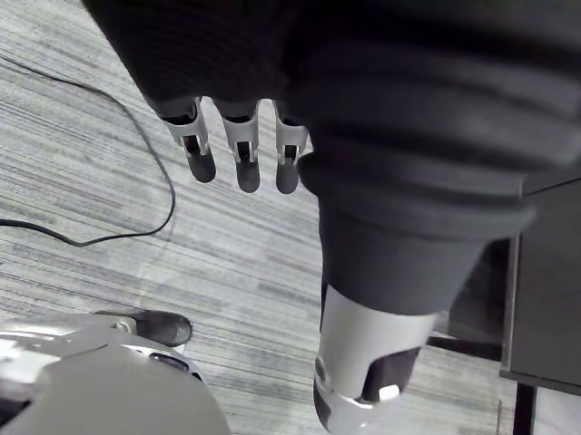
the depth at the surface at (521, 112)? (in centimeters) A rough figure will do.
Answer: I'd estimate 5 cm.
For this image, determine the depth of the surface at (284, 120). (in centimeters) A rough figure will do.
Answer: Somewhere near 13 cm.
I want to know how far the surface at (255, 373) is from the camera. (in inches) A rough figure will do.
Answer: About 24 in.
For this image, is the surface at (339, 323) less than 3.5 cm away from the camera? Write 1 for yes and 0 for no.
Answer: 0
